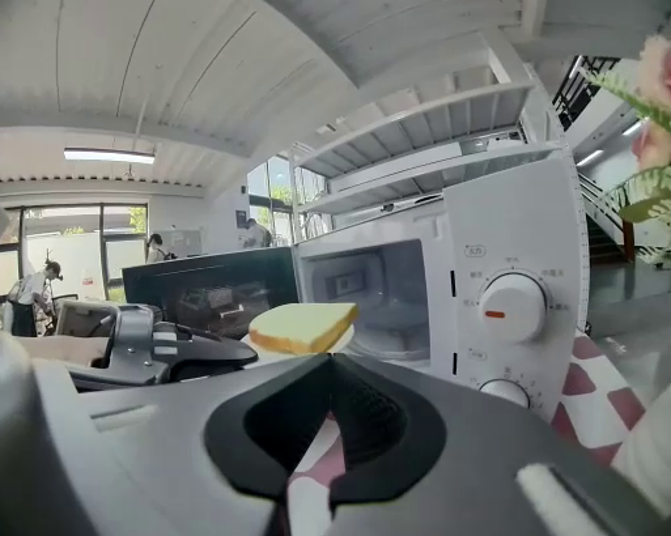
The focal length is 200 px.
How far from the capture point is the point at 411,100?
3.864 meters

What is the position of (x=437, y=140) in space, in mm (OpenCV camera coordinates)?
(872, -1079, 1389)

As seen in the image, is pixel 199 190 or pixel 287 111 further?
pixel 199 190

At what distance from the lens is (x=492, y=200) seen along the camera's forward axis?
0.310 feet

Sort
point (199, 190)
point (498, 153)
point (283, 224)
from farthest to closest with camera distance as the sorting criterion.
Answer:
1. point (283, 224)
2. point (199, 190)
3. point (498, 153)

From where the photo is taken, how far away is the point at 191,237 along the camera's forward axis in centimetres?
330.4

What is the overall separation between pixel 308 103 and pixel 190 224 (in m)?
3.278

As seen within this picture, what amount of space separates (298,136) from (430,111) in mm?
1827

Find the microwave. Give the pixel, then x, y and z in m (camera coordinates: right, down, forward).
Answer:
(493, 288), at (0.092, 0.013, 0.098)

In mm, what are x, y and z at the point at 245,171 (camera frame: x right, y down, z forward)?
(-1558, -1650, 3014)

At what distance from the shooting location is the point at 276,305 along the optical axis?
1.336 ft

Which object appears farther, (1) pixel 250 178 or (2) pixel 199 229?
(1) pixel 250 178

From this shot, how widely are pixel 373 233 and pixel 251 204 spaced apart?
5624 mm

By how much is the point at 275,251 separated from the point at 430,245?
1.009 ft

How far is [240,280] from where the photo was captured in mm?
372

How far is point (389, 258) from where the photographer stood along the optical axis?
53.6 cm

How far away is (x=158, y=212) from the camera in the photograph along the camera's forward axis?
301.1cm

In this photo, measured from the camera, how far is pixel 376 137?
4.363 ft

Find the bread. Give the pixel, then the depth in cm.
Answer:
[304,324], 24.1 cm
